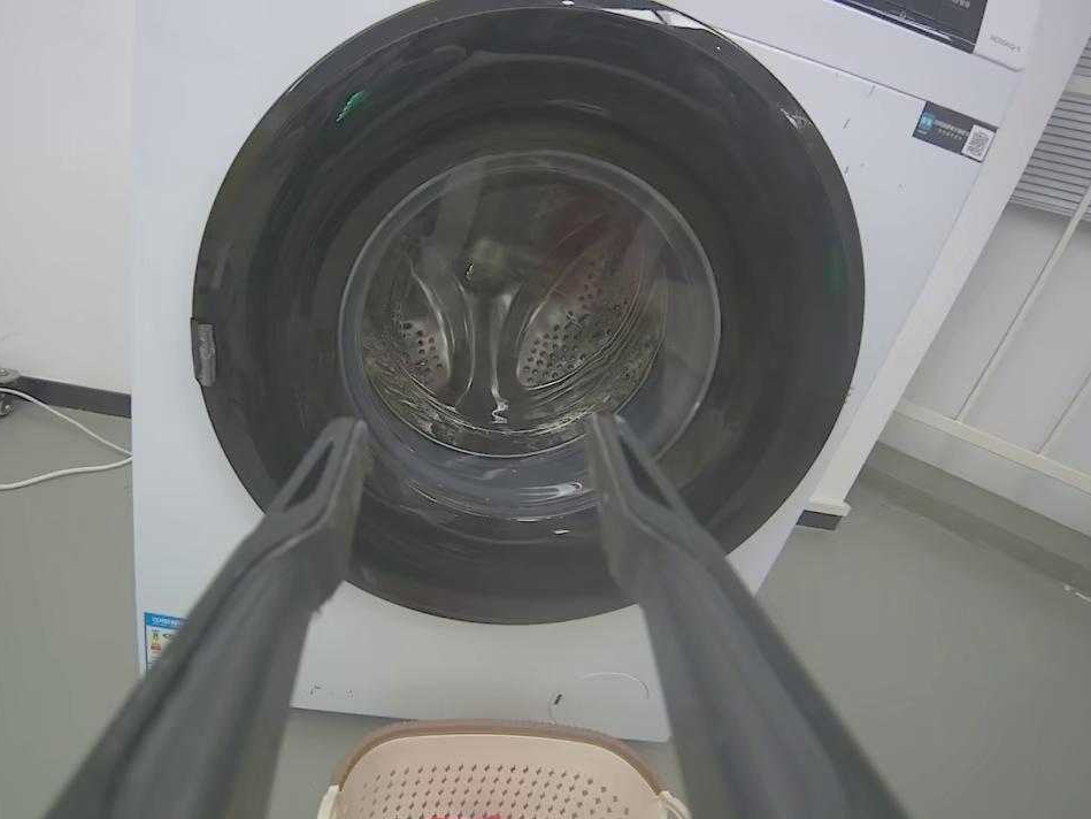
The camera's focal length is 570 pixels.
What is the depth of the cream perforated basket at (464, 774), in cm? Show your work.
True span ≈ 28.4 cm
Edges: (336, 774), (654, 774)
Span in the image = 654 − 336 = 318 px
Distance from the camera = focal length × true span ÷ span in the image = 570 × 28.4 ÷ 318 = 50.9 cm
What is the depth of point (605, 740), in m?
0.539
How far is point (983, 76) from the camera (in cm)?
38.8
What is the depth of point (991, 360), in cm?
156.5
